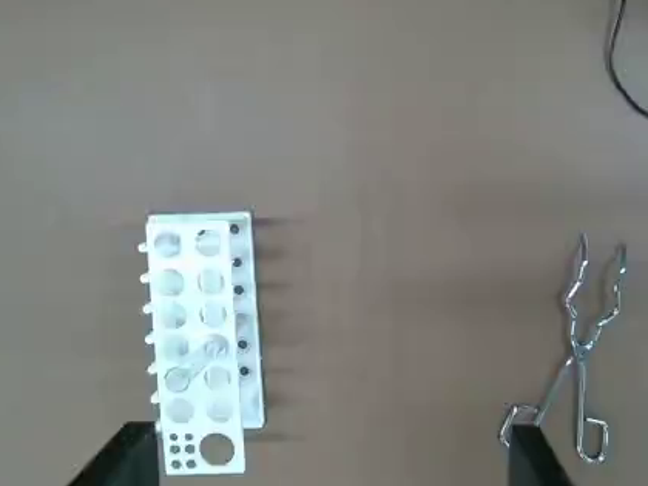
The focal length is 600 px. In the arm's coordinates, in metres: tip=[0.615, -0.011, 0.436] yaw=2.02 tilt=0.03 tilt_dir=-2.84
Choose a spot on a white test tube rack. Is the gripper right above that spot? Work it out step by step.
White test tube rack: pixel (204, 343)
Where the gripper would land: (367, 245)
Error right in the image: about -0.137 m
Error up in the image: about -0.072 m
Image right, in the arm's axes = (cos(yaw), sin(yaw)) = (cos(2.02), sin(2.02)) = (-0.434, 0.901)
Image up, in the arm's axes = (-sin(yaw), cos(yaw)) = (-0.901, -0.434)
Move = error right * image right + error up * image up = -0.137 * (-0.434, 0.901) + (-0.072) * (-0.901, -0.434) = (0.124, -0.092) m
New position = tip + move = (0.615, -0.011) + (0.124, -0.092) = (0.739, -0.103) m
Length of the move = sqrt(0.124^2 + (-0.092)^2) = 0.154 m
Lined up (within 0.02 m)? 0.154 >= 0.02, so no
